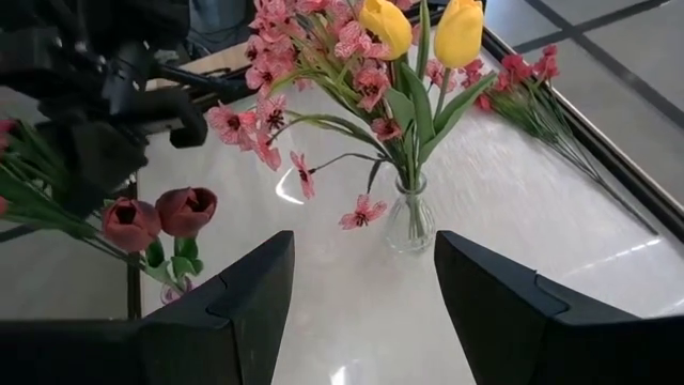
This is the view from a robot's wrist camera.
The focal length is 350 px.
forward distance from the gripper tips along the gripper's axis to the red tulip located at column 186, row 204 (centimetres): 11.6
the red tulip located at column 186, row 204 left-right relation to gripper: left
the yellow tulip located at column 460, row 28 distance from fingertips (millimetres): 195
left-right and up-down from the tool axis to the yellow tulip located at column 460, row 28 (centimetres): right by 7.1; up by 7.6
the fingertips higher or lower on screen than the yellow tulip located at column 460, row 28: lower
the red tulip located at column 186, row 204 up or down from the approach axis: down
